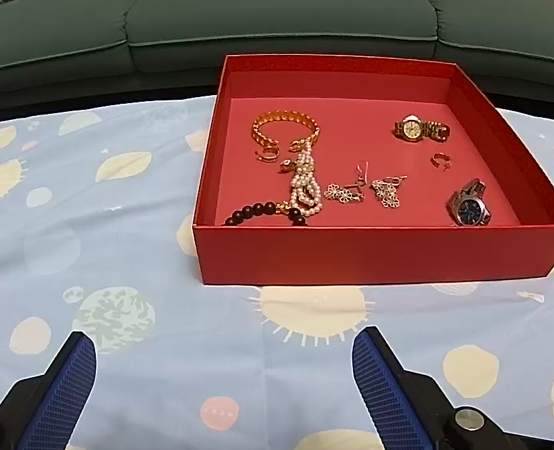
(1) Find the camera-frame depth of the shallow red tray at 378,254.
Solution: Maybe 0.223 m.
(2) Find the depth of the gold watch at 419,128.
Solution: Maybe 0.354 m.
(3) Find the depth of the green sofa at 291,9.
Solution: Maybe 0.802 m.
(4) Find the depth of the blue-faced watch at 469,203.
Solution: Maybe 0.276 m.
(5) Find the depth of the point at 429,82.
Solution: Maybe 0.394 m.
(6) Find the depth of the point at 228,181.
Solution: Maybe 0.313 m.
